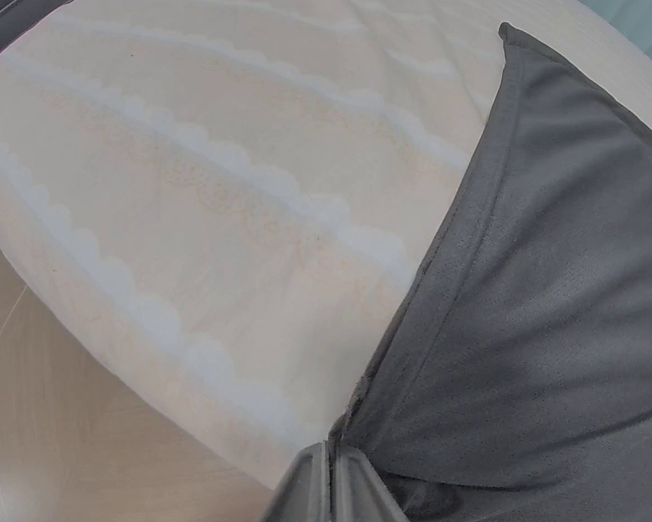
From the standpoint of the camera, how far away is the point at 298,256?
117mm

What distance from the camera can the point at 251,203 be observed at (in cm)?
12.6

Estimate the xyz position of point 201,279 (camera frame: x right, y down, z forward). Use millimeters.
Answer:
(-50, 7, 111)

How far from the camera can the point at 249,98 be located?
0.507ft

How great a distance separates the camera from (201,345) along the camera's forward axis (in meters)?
0.10

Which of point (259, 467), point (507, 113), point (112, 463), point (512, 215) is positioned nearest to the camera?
point (259, 467)

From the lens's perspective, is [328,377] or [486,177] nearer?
[328,377]

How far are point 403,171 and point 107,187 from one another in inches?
5.91

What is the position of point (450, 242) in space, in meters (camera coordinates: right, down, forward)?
(0.052, -0.009, 0.117)

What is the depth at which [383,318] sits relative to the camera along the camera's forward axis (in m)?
0.11

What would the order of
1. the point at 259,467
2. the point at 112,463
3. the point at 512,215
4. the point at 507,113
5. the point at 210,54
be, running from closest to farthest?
the point at 259,467 < the point at 512,215 < the point at 507,113 < the point at 210,54 < the point at 112,463

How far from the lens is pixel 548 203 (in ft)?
0.43

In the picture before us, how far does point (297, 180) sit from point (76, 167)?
0.13 m

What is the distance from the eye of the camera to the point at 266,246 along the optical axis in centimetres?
11.8

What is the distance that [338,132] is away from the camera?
0.15 m

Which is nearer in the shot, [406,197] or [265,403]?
[265,403]

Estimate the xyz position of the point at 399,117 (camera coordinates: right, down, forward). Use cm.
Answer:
(4.1, -8.2, 15.5)

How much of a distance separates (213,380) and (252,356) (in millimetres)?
18

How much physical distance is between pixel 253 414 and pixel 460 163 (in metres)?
0.16

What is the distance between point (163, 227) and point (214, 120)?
68mm

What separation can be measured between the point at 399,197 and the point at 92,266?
0.486ft

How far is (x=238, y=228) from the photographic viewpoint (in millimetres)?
121
